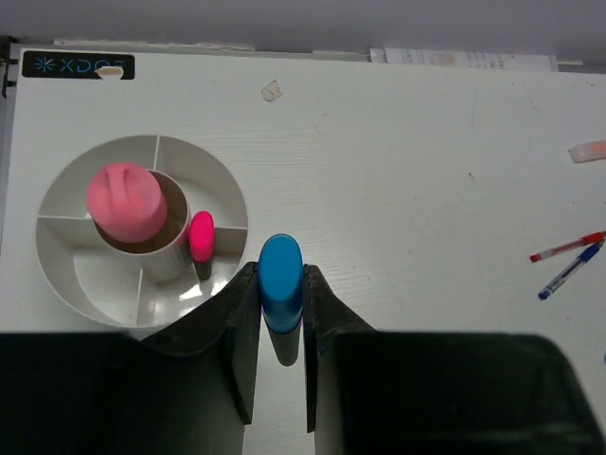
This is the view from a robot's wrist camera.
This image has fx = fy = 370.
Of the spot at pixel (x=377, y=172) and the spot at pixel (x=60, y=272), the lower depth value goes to the spot at pixel (x=60, y=272).
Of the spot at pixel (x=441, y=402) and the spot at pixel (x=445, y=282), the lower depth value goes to the spot at pixel (x=441, y=402).
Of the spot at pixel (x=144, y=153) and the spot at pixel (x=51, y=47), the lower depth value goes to the spot at pixel (x=144, y=153).
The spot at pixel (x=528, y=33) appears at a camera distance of 53.0 centimetres.
